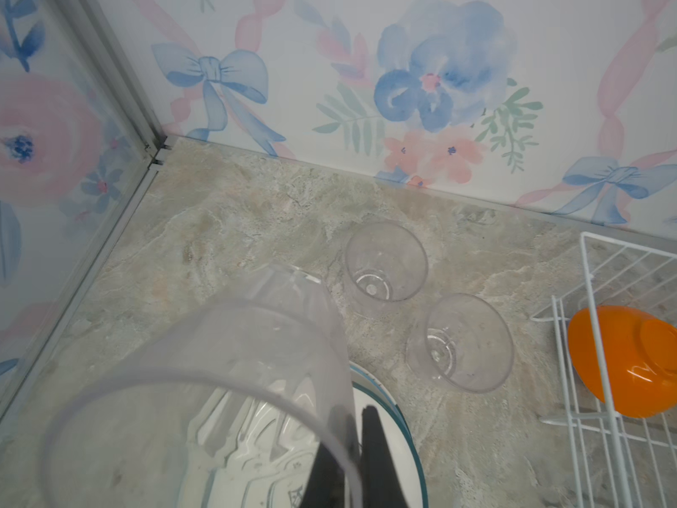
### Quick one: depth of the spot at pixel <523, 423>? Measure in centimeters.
30.4cm

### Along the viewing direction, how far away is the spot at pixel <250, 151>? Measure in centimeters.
45.6cm

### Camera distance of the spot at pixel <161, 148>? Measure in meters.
0.457m

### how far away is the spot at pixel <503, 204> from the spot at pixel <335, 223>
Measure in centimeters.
29.0cm

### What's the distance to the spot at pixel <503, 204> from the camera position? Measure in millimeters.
465mm

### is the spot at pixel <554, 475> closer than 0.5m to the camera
yes

